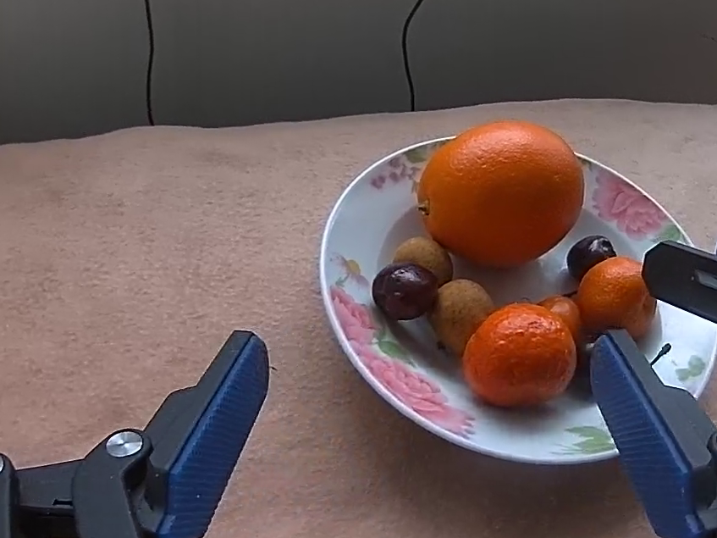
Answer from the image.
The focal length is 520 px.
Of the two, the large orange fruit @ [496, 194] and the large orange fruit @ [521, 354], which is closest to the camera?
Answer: large orange fruit @ [521, 354]
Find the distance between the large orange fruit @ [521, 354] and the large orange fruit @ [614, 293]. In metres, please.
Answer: 0.059
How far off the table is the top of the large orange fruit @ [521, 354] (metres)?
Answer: 0.046
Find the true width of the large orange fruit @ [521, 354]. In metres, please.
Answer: 0.040
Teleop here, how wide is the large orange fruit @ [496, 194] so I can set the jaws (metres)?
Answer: 0.073
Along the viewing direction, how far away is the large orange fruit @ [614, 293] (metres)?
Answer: 0.203
